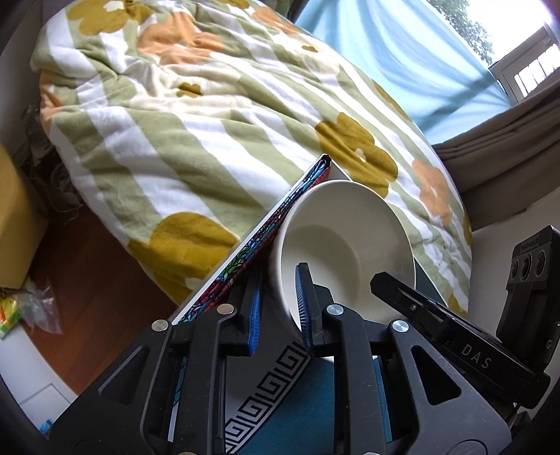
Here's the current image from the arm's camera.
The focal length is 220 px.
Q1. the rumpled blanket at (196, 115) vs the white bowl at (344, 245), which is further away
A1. the rumpled blanket

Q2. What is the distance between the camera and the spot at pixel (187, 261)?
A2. roughly 32.5 cm

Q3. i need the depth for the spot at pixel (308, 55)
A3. roughly 63.1 cm

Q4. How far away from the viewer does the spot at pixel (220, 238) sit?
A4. roughly 35.0 cm

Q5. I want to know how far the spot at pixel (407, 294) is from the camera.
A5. roughly 13.1 cm

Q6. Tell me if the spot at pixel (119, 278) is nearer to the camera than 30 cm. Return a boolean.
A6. false

